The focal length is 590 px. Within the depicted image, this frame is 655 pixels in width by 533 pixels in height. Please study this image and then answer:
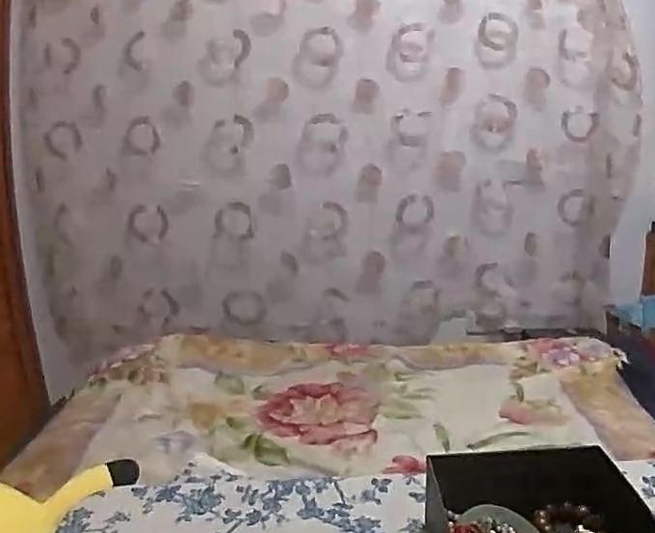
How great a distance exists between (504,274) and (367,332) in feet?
1.876

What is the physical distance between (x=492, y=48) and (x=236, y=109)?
940 millimetres

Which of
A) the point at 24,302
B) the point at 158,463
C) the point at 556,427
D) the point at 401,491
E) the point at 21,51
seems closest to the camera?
the point at 401,491

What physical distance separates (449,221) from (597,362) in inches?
37.30

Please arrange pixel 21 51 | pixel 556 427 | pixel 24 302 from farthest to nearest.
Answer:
1. pixel 21 51
2. pixel 24 302
3. pixel 556 427

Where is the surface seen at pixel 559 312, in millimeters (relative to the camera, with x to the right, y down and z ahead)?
(916, 157, 2236)

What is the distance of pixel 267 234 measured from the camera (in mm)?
2176

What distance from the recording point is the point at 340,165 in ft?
7.018

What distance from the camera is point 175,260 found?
7.157 feet

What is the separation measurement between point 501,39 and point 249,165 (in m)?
1.021

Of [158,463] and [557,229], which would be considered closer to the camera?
[158,463]

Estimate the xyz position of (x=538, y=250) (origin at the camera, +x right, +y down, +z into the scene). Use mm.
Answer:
(800, -88, 2189)

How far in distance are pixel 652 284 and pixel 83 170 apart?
224.5 centimetres

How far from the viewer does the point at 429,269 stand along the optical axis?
222.0cm

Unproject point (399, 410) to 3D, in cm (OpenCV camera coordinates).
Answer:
(14.8, 29.6, 119.3)

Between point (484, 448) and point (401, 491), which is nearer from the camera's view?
point (401, 491)

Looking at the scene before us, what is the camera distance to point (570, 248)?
7.139 feet

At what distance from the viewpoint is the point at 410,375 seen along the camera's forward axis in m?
1.360

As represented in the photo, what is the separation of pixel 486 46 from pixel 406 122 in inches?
16.66

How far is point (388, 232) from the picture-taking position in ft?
7.189

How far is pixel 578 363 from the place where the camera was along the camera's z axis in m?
1.357

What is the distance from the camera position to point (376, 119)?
2113 millimetres
